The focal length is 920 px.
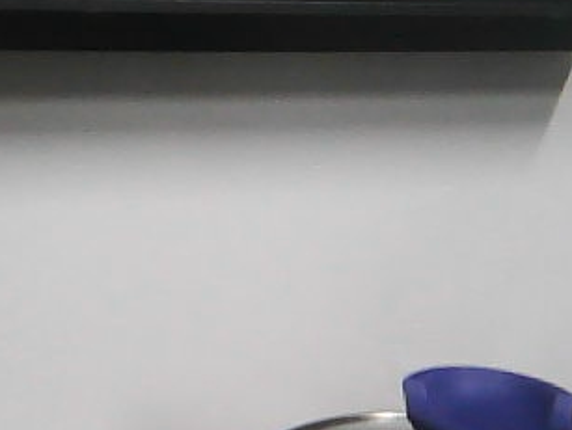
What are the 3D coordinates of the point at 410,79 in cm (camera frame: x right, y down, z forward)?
(7.4, -8.1, 56.0)

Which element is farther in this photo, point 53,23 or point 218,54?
point 218,54

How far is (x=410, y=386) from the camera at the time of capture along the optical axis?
1.005ft

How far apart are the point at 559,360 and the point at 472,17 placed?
0.843 ft

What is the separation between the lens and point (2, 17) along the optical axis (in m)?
0.40

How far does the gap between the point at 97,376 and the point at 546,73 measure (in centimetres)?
33.3

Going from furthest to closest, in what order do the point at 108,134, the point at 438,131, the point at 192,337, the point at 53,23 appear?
the point at 438,131, the point at 192,337, the point at 108,134, the point at 53,23

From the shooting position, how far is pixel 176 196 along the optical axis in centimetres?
51.9

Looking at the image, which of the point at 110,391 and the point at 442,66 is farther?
the point at 442,66

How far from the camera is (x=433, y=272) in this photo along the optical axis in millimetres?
585

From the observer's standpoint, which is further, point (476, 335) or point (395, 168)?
point (476, 335)

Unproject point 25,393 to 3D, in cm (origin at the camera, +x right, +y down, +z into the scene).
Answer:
(-14.7, 10.1, 50.6)

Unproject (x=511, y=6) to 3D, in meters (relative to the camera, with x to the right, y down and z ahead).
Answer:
(0.118, -0.109, 0.501)

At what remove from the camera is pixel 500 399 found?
1.010 ft

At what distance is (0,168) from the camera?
1.579 feet

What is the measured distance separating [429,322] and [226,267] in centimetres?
14.2

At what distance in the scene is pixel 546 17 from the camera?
50.8 centimetres

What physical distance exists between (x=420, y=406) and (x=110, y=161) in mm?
268

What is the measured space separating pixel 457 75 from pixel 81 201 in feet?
0.79

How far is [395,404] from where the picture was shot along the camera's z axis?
591 mm

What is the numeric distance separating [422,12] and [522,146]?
15.2 cm

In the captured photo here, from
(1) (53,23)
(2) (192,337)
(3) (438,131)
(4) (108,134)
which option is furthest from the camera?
(3) (438,131)

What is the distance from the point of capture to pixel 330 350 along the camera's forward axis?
0.57 meters
